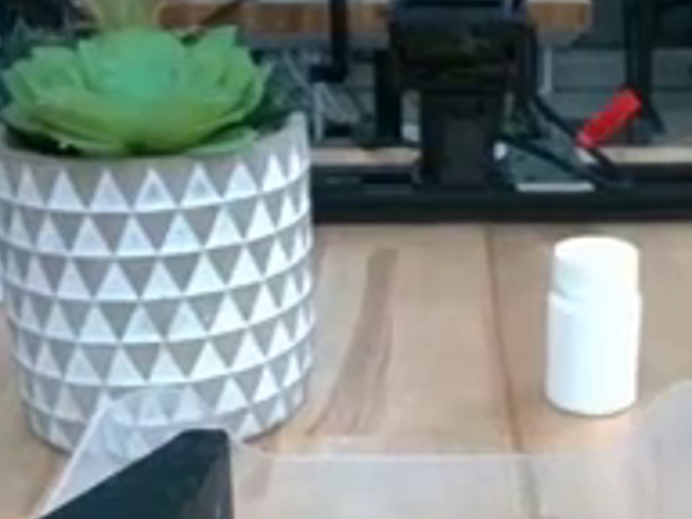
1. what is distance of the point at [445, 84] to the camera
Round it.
0.73 m.
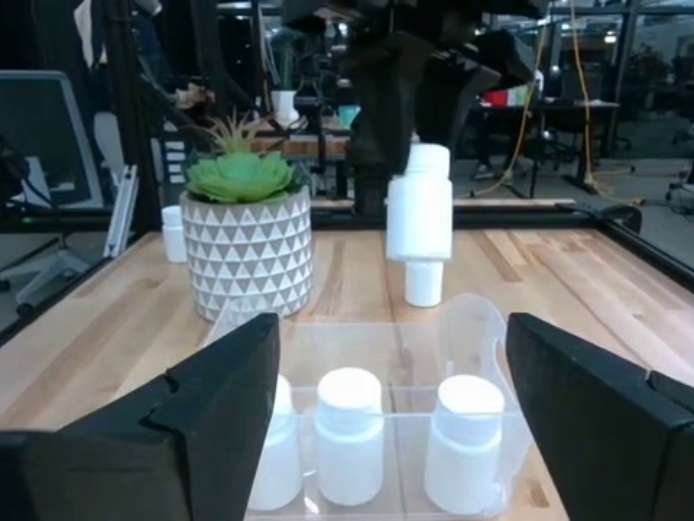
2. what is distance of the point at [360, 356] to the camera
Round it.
0.42 m.
